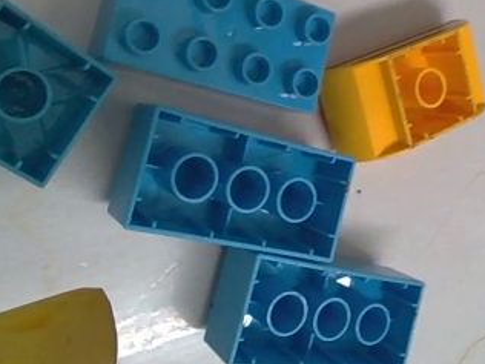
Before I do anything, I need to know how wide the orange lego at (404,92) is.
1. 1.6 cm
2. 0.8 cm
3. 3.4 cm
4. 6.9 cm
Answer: 3
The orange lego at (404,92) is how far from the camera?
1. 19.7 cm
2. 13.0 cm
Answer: 1
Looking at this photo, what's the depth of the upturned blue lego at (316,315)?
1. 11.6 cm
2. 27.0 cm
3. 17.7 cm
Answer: 3
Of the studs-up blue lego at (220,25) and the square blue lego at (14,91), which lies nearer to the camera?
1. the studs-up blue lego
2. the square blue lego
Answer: 2
